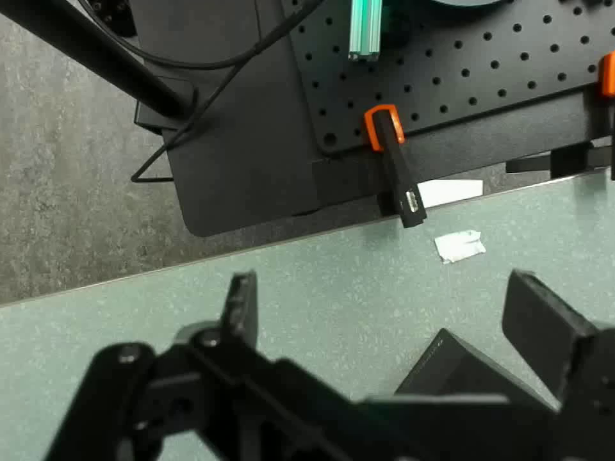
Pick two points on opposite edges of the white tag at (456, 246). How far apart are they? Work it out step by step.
Physical span ≈ 4.2 cm
Edges: (438, 252), (481, 239)
Span in pixels = sqrt((481 - 438)^2 + (252 - 239)^2) = 45 px
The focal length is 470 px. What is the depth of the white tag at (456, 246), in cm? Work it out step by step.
Distance = focal length * physical span / span in pixels = 470 * 4.2 / 45 = 43.9 cm
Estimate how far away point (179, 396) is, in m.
0.113
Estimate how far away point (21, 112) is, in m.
1.519
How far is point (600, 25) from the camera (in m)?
0.422
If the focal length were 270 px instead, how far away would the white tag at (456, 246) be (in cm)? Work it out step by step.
Distance = focal length * physical span / span in pixels = 270 * 4.2 / 45 = 25.2 cm
